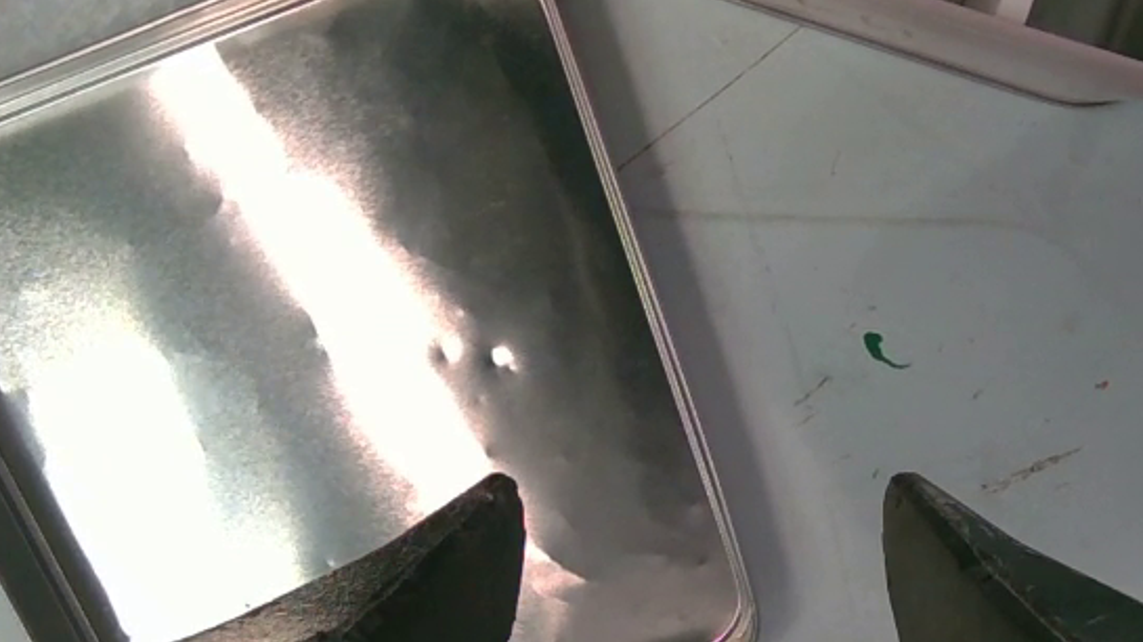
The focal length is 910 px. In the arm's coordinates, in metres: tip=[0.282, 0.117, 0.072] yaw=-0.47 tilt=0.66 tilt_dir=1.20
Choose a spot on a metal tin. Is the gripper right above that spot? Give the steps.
Metal tin: pixel (240, 271)
Going straight down, the gripper lands at: (724, 394)
Offset right in the image ≈ -0.116 m
Offset up in the image ≈ 0.030 m
Image right, in the arm's axes = (cos(yaw), sin(yaw)) = (cos(-0.47), sin(-0.47)) = (0.892, -0.453)
Image up, in the arm's axes = (-sin(yaw), cos(yaw)) = (0.453, 0.892)
Move = offset right * image right + offset up * image up = -0.116 * (0.892, -0.453) + 0.030 * (0.453, 0.892) = (-0.090, 0.079) m
Target = tip + move = (0.282, 0.117) + (-0.090, 0.079) = (0.192, 0.196) m
Length of the move = sqrt((-0.090)^2 + 0.079^2) = 0.120 m
Lined up (within 0.02 m)? 0.120 >= 0.02, so no
